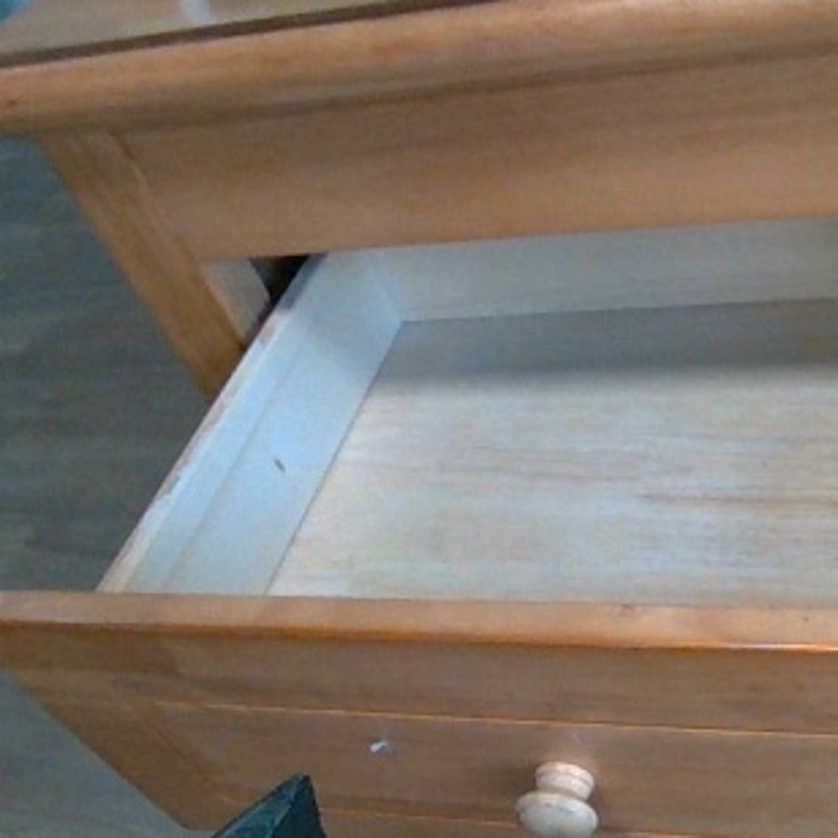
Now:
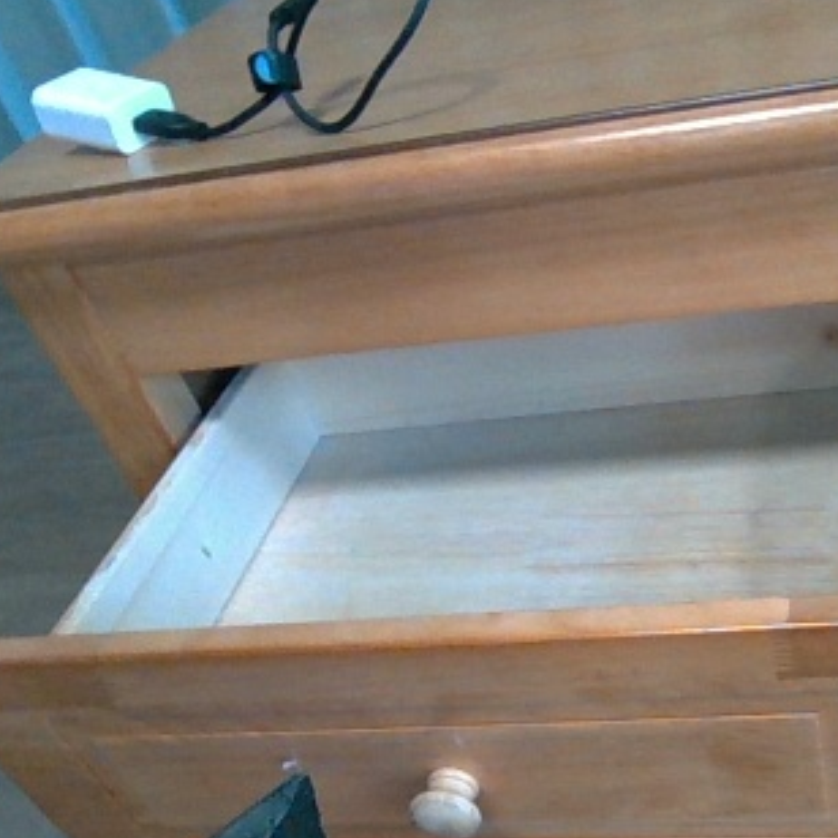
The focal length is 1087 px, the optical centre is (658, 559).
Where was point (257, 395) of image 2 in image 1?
[333, 282]
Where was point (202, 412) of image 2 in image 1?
[272, 300]
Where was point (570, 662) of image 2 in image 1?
[719, 671]
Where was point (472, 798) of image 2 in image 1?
[587, 798]
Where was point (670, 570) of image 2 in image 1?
[807, 510]
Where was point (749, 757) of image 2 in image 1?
out of view
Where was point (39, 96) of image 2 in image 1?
out of view
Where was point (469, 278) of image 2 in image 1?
[589, 160]
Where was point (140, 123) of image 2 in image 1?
out of view
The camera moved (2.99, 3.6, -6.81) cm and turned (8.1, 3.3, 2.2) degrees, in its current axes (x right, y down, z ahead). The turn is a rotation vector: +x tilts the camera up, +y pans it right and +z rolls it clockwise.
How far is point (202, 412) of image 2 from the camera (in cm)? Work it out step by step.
Same point in image 1: (272, 300)
Lens distortion: small
Corrected for the turn = (272, 300) rotated by (-8.1, -3.3, -2.2) degrees = (203, 470)
Parallax in y = 470 − 412 = 58 px
Pixels from centre = 470 − 559 = -89 px
Depth = (focal length × move down − pixels from centre × move ahead) / parallax = (1087 × 3.6 − (-89) × (-6.81)) / 58 = (3913.2 − 606.09) / 58 = 3307.11 / 58 = 57.0 cm
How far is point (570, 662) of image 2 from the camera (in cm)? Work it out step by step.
Same point in image 1: (719, 671)
Lens distortion: small
Corrected for the turn = (719, 671) rotated by (-8.1, -3.3, -2.2) degrees = (664, 828)
Parallax in y = 828 − 662 = 166 px
Pixels from centre = 828 − 559 = 269 px
Depth = (focal length × move down − pixels from centre × move ahead) / parallax = (1087 × 3.6 − 269 × (-6.81)) / 166 = (3913.2 − (-1831.89)) / 166 = 5745.09 / 166 = 34.6 cm
